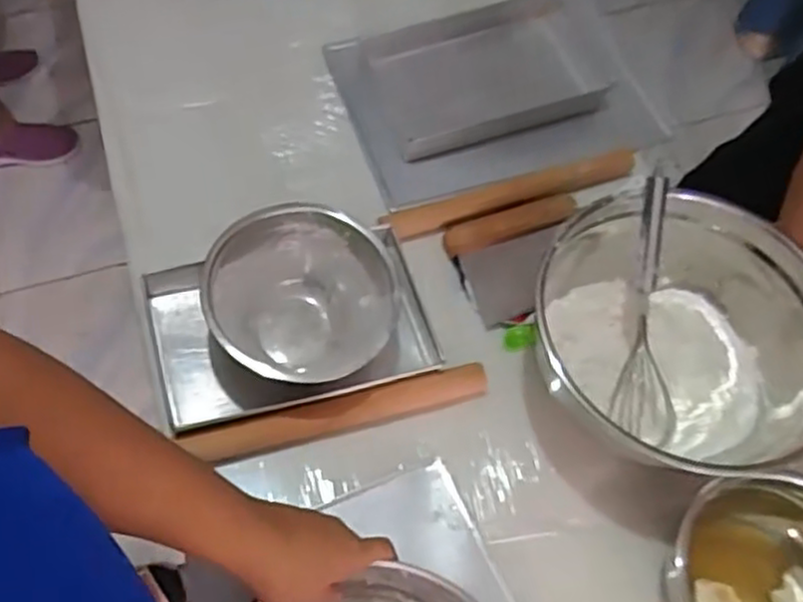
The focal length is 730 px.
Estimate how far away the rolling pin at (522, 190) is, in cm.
80.6
